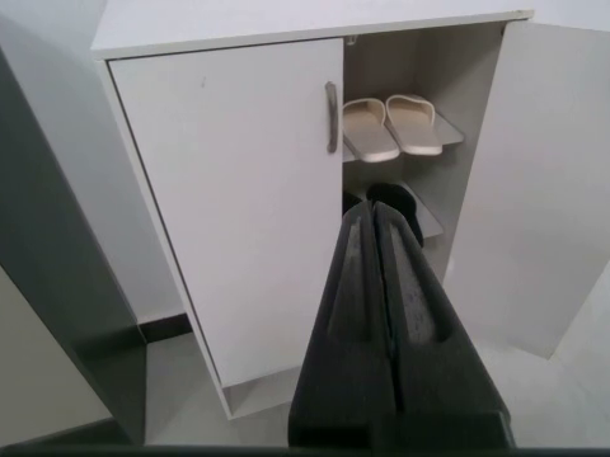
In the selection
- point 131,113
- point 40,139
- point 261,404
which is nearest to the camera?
point 131,113

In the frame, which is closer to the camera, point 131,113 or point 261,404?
point 131,113

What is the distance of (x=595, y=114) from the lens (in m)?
0.513

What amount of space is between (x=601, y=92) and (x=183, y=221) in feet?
1.773

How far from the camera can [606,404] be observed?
2.669 ft

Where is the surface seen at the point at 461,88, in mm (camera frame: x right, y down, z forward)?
(239, -214, 616)

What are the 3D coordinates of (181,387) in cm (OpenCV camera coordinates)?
(-26.2, 34.0, 90.5)

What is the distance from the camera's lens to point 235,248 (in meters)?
0.546

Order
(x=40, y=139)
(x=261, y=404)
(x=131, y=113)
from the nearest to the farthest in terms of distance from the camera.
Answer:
(x=131, y=113)
(x=40, y=139)
(x=261, y=404)

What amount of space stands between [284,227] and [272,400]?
49.7cm

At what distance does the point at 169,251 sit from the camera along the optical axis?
52.2 cm

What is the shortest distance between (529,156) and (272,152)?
379 mm

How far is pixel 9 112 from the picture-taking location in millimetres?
554

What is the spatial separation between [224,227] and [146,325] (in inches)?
21.22

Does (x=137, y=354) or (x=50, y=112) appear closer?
(x=50, y=112)

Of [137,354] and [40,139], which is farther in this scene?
[137,354]

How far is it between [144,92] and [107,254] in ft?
1.606

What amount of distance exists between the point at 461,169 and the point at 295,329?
372mm

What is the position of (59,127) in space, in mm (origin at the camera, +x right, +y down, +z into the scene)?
(-364, -150, 651)

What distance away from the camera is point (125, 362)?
0.804 meters

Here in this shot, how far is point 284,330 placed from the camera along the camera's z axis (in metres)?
0.680

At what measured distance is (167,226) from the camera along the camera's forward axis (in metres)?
0.502

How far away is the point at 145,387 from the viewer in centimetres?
90.2
